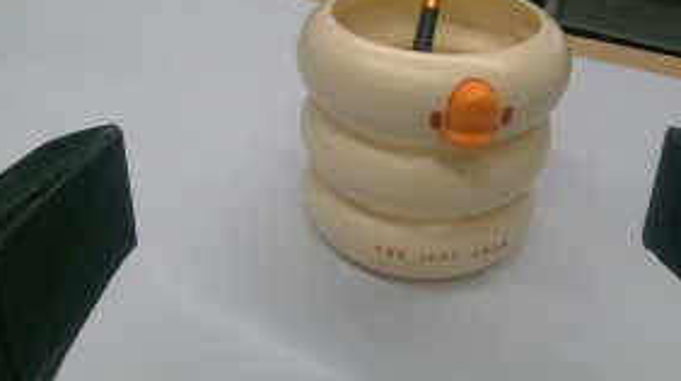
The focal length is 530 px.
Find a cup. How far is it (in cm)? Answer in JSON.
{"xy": [426, 126], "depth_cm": 16.6}
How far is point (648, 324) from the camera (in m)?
0.200
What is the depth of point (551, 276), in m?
0.220
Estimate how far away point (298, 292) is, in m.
0.212
